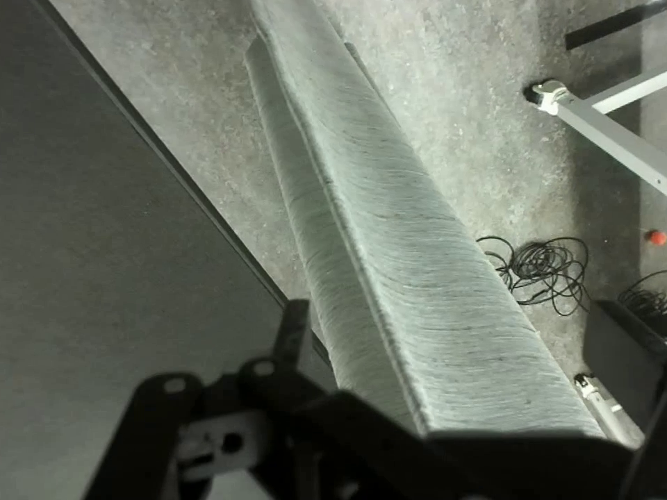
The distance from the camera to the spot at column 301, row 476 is 0.10 meters.
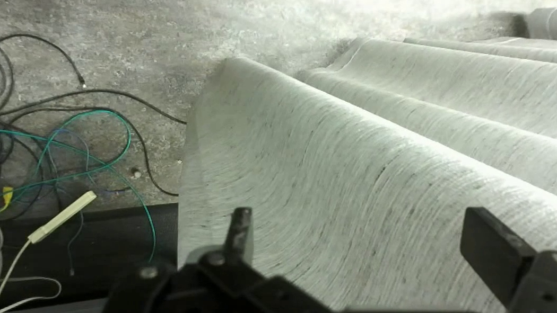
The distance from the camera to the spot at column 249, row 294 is 0.09 meters.
